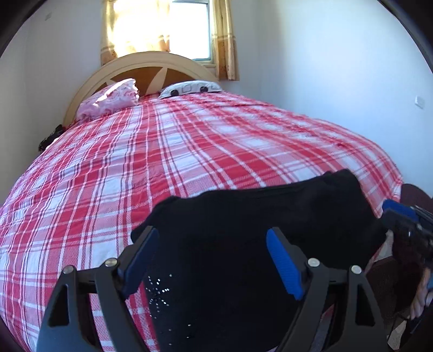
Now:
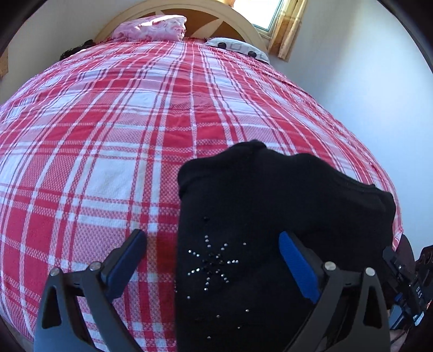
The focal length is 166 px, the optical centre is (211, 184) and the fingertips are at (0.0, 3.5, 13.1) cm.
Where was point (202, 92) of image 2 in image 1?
[155, 160]
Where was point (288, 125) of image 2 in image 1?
[228, 160]
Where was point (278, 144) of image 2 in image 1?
[215, 186]
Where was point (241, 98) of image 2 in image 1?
[188, 152]
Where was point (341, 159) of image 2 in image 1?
[290, 163]
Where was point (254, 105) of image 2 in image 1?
[199, 153]
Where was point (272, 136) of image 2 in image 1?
[210, 181]
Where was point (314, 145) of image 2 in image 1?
[254, 168]
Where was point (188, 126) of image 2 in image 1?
[146, 200]
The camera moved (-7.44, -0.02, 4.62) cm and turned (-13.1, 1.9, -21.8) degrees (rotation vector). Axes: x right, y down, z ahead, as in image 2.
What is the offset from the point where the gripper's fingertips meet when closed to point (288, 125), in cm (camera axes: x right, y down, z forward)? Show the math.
Same point in image 1: (228, 160)
Lens distortion: too large to triangulate
Depth ≈ 23.0 cm
Right of the camera ≈ 12.1 cm
Down from the camera ≈ -9.4 cm
Offset = (right, down, depth) - fingertips = (12.1, -9.4, 23.0) - (0.0, 3.5, 13.1) = (12.1, -12.9, 9.9) cm
Between the fingers? no
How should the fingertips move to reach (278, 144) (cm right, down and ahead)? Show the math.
Same point in image 1: (215, 186)
Lens distortion: too large to triangulate
Depth ≈ 18.5 cm
Right of the camera ≈ 8.0 cm
Down from the camera ≈ -4.8 cm
Offset = (right, down, depth) - fingertips = (8.0, -4.8, 18.5) - (0.0, 3.5, 13.1) = (8.0, -8.3, 5.4) cm
Between the fingers? no
